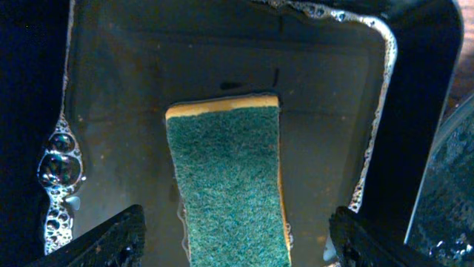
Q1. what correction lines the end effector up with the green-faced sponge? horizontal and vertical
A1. left by 0.5 cm / up by 0.2 cm

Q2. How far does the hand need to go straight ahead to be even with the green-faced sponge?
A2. 2.4 cm

